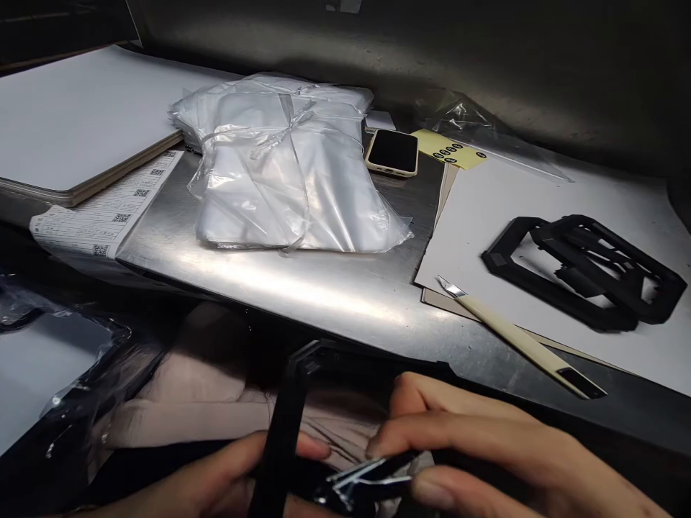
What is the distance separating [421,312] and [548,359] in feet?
0.348

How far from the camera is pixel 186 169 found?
24.7 centimetres

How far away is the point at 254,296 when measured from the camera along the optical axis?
0.190 m

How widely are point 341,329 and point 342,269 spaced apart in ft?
0.246

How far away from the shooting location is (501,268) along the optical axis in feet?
0.956

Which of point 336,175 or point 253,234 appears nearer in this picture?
point 253,234

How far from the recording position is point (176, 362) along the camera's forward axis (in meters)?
0.329

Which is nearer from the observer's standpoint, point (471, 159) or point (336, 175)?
point (336, 175)

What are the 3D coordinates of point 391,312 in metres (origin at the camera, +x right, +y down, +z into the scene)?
(0.038, 0.064, 0.229)

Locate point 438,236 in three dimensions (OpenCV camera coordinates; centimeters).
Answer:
(10.2, -3.5, 30.6)

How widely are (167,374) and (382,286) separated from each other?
38.8 centimetres

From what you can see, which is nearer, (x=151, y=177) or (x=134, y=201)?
(x=134, y=201)

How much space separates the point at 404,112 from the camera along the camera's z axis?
0.482 m

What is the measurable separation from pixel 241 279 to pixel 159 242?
0.098m

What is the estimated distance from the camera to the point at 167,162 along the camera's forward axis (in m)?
0.243

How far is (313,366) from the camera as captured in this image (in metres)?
0.137

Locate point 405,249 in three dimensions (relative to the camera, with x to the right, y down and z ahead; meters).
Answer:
(0.062, -0.014, 0.282)

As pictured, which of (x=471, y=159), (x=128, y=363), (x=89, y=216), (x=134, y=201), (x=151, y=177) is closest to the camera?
(x=89, y=216)

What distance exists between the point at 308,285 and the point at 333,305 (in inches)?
1.26

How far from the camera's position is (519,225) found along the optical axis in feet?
1.114

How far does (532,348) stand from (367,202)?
22.9cm

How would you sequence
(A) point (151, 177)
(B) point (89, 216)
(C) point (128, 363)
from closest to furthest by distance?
(B) point (89, 216), (A) point (151, 177), (C) point (128, 363)

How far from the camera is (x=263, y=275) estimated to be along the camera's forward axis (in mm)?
205
